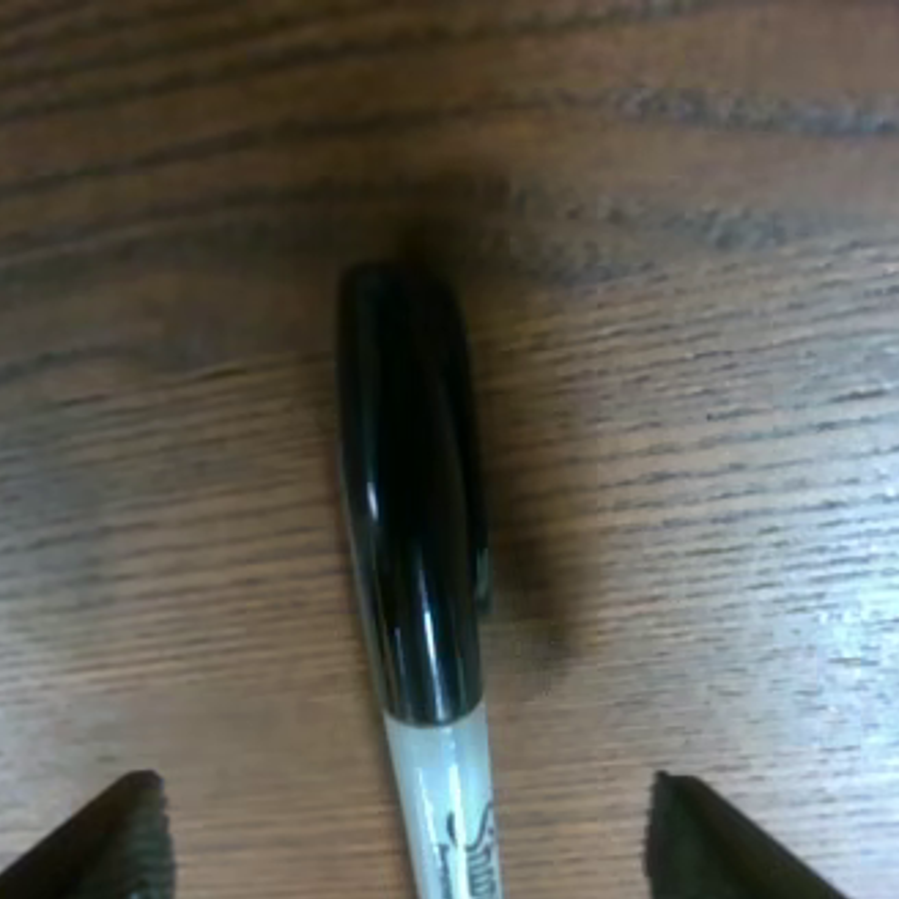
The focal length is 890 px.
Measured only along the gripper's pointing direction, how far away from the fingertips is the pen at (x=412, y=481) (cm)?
1.0 cm
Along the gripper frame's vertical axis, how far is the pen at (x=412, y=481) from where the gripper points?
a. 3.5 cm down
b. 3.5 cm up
b
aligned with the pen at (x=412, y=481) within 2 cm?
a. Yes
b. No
b
